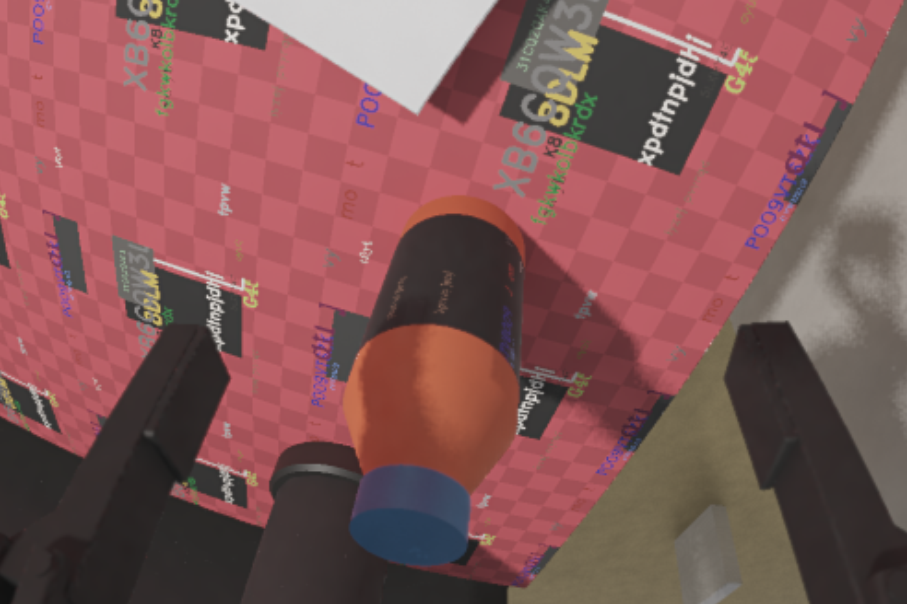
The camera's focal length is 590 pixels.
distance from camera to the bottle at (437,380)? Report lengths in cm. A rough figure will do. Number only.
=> 15
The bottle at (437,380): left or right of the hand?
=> left
